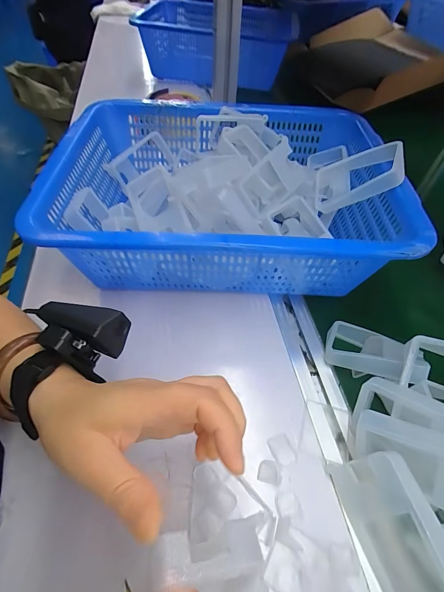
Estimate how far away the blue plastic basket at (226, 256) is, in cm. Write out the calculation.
Endpoints: (16, 216), (435, 230)
Real span ≈ 54.1 cm
Apparent span = √((435 - 16)² + (230 - 216)²) = 419 px
Focal length ≈ 310 px
Depth = focal length × real span / apparent span = 310 × 54.1 / 419 = 40.0 cm
